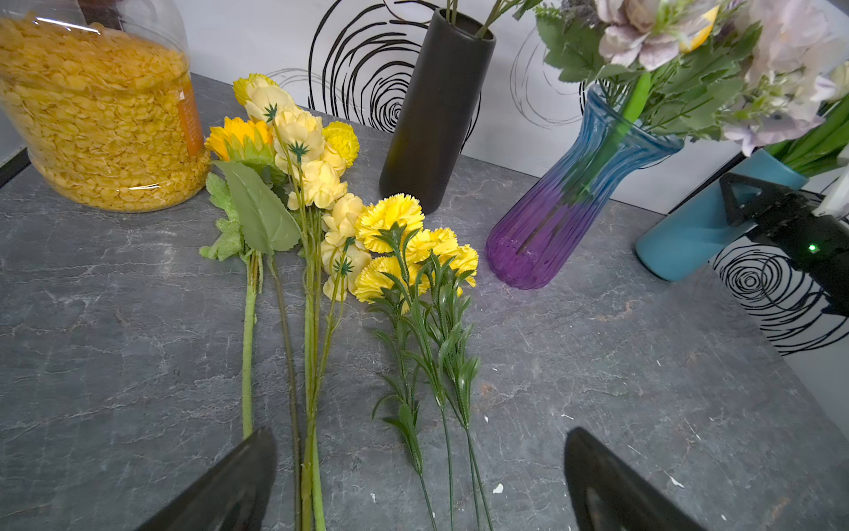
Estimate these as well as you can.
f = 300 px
Query: Which of the vase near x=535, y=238 or the jar would a wiper moving downward from the image's top border reach sooner?
Result: the jar
Query: Turned upside down, would this picture show the vase on the gripper's left?
Result: yes
Query: If the photo were rotated 180 degrees, which side would the jar end up on, left or right?
Result: right
Query: Dragging a cursor across the photo from the left edge to the right edge, which would it pass first, the vase or the jar?
Result: the jar
Query: With y measured downward from the top of the image, whose center has the lower y number, the jar or the vase?
Result: the jar
